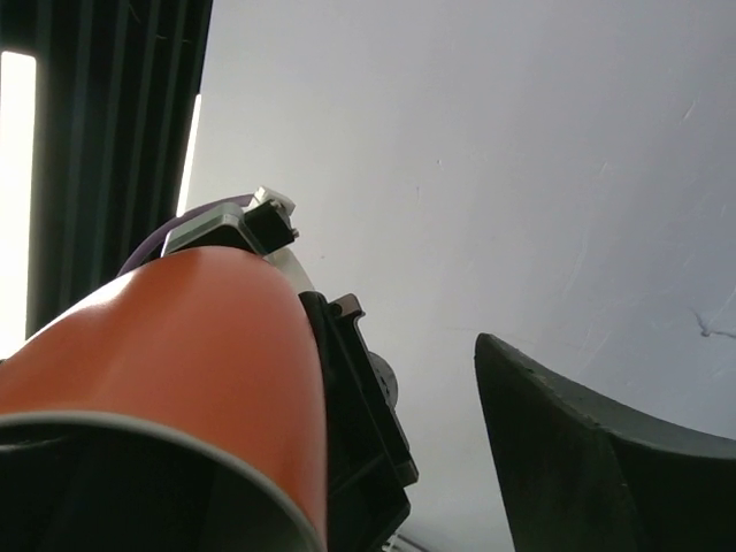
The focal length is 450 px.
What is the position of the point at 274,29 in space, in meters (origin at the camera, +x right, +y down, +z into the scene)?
(-0.138, -0.370, 0.659)

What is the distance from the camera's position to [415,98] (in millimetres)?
616

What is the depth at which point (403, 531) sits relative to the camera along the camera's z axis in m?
0.82

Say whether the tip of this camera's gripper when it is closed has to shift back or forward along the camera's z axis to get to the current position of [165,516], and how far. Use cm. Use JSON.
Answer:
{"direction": "back", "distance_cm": 5.5}

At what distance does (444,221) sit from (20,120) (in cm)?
162.9

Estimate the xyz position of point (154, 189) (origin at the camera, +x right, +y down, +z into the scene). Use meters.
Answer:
(-1.045, -0.445, 2.196)

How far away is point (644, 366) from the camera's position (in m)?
0.60

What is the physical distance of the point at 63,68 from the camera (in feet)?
5.25

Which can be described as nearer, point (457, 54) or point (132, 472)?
point (132, 472)

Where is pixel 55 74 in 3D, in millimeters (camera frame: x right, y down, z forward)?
(-1112, -733, 1586)

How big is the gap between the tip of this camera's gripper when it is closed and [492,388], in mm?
46

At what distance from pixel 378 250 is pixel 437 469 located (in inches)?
15.28

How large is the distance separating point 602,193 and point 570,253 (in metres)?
0.09

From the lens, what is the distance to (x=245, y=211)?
215mm

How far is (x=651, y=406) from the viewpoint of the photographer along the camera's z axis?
61.4 cm

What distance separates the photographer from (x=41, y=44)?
4.918ft

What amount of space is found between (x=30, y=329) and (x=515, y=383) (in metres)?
2.27

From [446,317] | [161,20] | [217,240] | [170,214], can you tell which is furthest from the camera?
[170,214]

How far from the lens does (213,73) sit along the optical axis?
28.11 inches

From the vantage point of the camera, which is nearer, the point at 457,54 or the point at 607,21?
the point at 607,21

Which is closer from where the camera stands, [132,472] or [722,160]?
[132,472]

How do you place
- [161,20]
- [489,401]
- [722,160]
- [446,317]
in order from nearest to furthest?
1. [489,401]
2. [722,160]
3. [446,317]
4. [161,20]

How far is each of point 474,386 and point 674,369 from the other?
268 mm

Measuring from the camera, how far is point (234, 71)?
0.70m

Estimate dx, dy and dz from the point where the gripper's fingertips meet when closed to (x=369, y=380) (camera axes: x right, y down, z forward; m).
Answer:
(0.005, 0.025, 0.055)

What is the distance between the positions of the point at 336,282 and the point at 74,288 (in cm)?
177.9

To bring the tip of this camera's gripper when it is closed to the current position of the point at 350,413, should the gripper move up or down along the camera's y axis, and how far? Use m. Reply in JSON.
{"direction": "down", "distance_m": 0.035}
